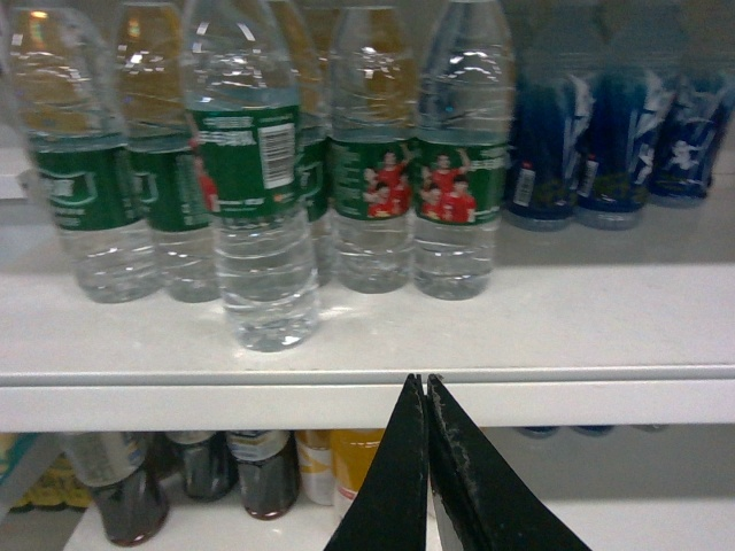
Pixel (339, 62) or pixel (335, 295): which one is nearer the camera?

Pixel (339, 62)

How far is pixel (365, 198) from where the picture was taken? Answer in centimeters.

31.8 cm

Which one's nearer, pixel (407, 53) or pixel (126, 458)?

Pixel (407, 53)

